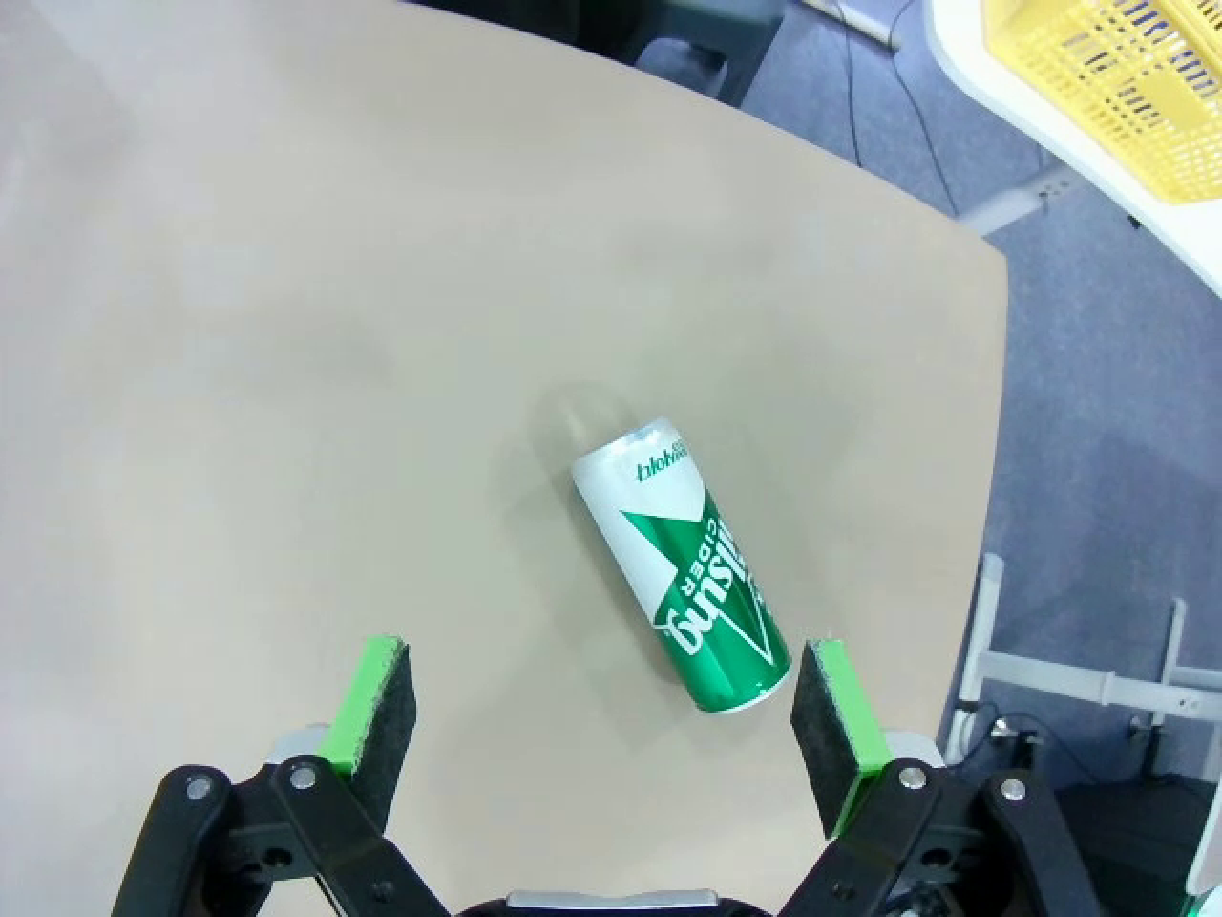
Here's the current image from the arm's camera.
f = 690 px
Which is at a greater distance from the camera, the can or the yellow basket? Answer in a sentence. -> I'd go with the yellow basket.
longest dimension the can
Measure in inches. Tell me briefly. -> 5.2 inches.
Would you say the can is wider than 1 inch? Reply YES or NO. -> YES.
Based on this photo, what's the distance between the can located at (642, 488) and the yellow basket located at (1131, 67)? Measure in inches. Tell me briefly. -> About 21.0 inches.
